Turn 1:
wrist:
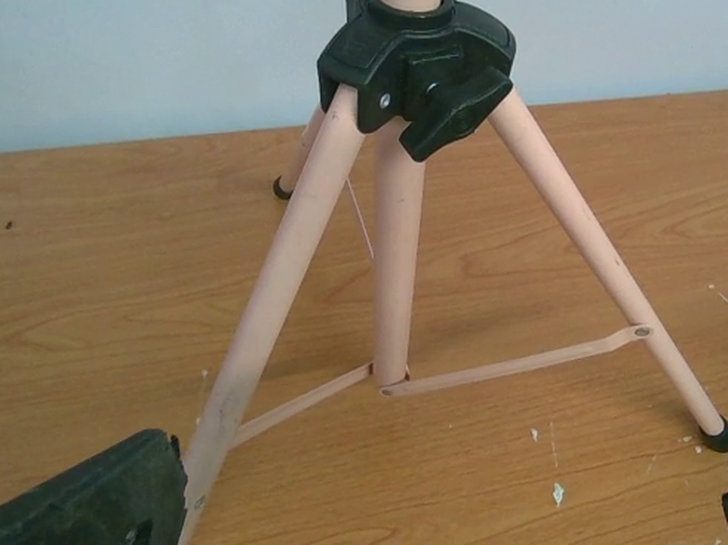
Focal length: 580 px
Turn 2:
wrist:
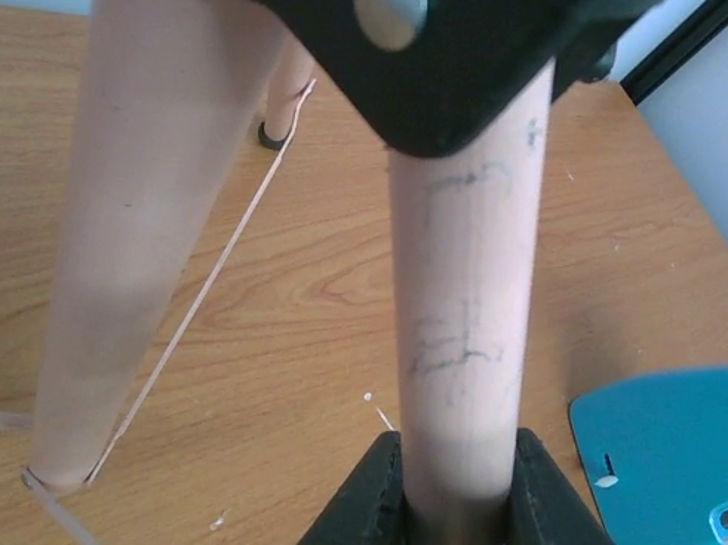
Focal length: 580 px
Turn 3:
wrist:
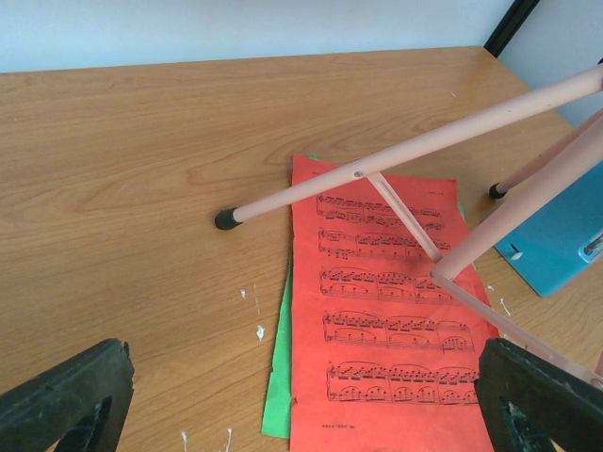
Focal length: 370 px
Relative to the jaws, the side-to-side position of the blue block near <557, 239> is 26.9 cm right.
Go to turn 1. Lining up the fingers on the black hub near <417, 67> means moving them 1.1 cm left and 5.1 cm up.
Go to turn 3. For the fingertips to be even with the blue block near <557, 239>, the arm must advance 27.6 cm.
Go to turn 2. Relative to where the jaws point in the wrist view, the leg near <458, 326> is 4.1 cm up.
